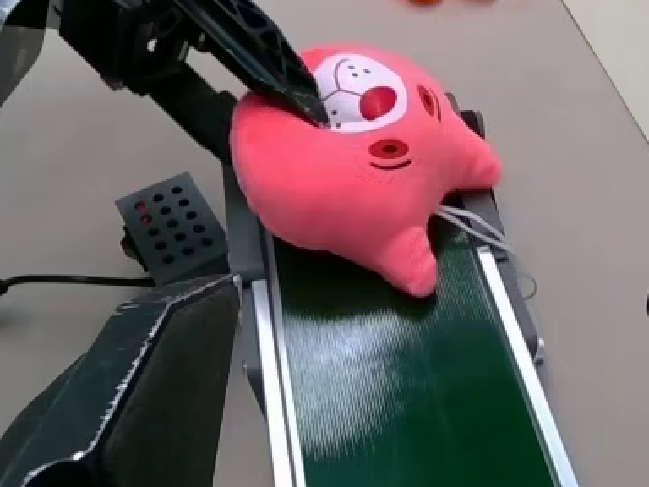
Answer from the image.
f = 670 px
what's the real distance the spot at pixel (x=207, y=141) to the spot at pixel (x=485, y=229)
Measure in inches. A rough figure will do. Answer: About 5 inches.
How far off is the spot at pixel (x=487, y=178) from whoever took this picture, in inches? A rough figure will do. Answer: About 12 inches.
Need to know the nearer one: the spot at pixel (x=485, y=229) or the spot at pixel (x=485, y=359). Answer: The spot at pixel (x=485, y=359).
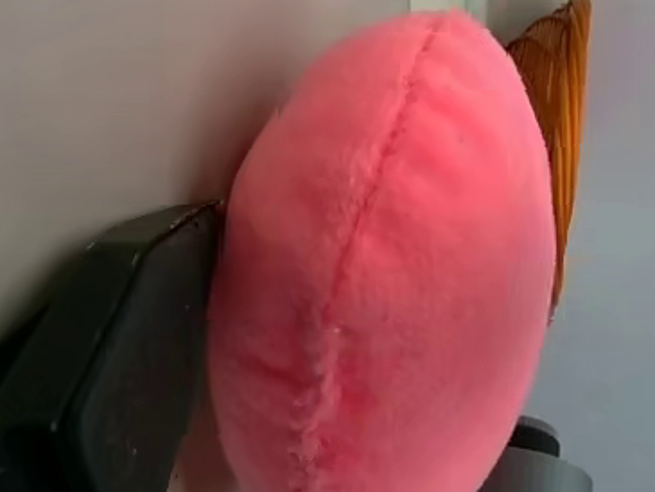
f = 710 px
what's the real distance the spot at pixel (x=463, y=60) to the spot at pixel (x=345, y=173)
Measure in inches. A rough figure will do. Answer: About 1 inch.
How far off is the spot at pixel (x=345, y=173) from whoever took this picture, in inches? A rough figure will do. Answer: About 3 inches.
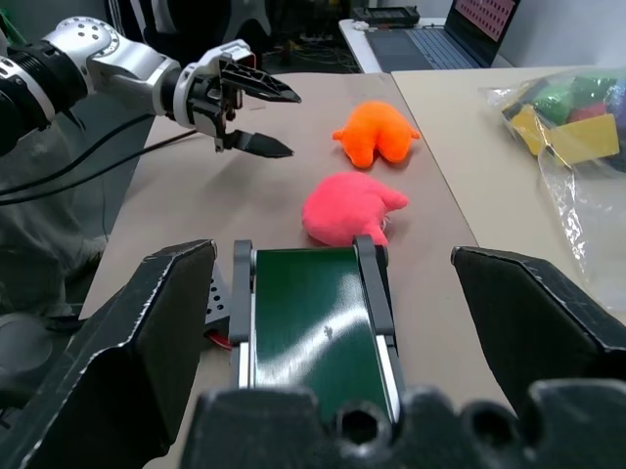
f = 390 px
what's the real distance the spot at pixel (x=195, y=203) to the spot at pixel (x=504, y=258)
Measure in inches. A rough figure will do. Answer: About 15 inches.
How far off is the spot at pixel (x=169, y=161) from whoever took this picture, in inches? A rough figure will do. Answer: About 19 inches.
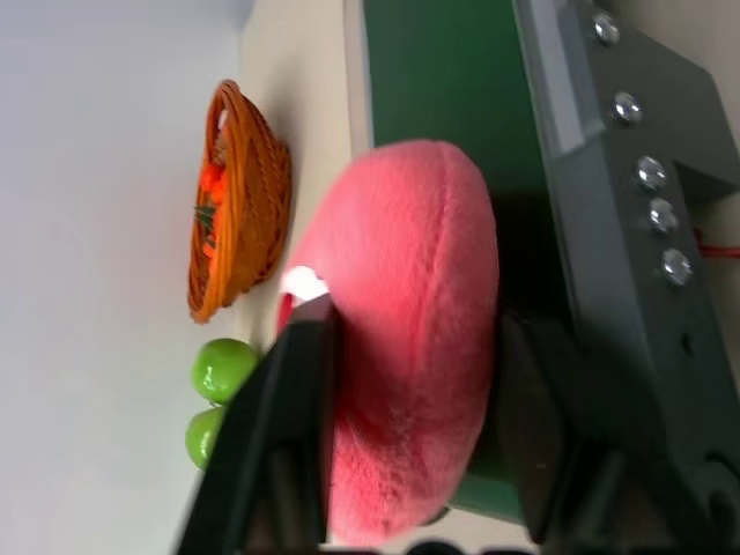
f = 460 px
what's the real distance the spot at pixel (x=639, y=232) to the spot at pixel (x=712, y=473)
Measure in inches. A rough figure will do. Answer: About 2 inches.
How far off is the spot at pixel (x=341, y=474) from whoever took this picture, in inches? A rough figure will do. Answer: About 4 inches.
